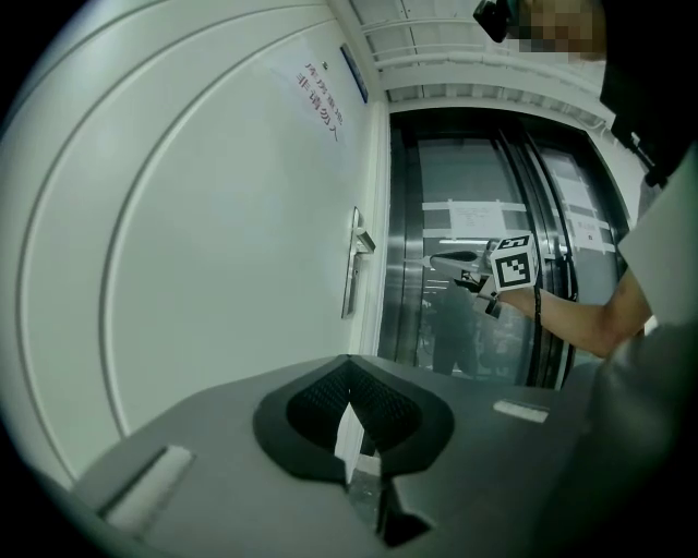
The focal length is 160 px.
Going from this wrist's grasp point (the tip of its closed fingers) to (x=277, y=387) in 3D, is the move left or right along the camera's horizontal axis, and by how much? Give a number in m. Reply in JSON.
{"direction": "left", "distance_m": 0.043}

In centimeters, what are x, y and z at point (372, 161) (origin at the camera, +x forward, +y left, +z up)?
(60.6, -8.8, 48.0)

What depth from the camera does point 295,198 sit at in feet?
0.836

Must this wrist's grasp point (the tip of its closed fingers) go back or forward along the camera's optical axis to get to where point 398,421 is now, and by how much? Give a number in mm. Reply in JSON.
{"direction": "back", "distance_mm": 49}

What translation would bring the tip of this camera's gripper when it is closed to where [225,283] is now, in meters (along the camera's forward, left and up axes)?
(0.049, 0.150, 0.045)

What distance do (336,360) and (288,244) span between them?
0.207 meters

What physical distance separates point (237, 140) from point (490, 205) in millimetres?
1190

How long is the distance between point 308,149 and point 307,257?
213mm

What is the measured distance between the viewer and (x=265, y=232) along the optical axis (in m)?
0.208

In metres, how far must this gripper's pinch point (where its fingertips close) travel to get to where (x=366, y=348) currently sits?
0.458

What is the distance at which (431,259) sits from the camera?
0.326 meters

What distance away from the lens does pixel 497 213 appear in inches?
29.44

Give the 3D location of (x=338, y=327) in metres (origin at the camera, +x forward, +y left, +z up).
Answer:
(0.423, 0.034, -0.136)

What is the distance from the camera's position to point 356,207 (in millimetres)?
488

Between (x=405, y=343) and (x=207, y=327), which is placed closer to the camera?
(x=207, y=327)

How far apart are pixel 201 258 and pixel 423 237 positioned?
984 millimetres

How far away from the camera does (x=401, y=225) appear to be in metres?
0.837

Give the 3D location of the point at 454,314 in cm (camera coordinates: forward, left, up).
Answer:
(77.4, -54.1, -20.2)

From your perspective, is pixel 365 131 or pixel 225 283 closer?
pixel 225 283

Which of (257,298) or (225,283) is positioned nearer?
(225,283)

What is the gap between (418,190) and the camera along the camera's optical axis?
96.0cm

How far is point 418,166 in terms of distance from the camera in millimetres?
989

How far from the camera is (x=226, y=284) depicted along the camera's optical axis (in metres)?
0.160

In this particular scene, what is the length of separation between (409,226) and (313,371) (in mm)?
996

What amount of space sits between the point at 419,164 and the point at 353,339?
121.1 cm

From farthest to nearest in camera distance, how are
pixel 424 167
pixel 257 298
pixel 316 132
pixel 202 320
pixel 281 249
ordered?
1. pixel 424 167
2. pixel 316 132
3. pixel 281 249
4. pixel 257 298
5. pixel 202 320

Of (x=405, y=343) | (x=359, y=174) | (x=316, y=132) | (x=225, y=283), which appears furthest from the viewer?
(x=405, y=343)
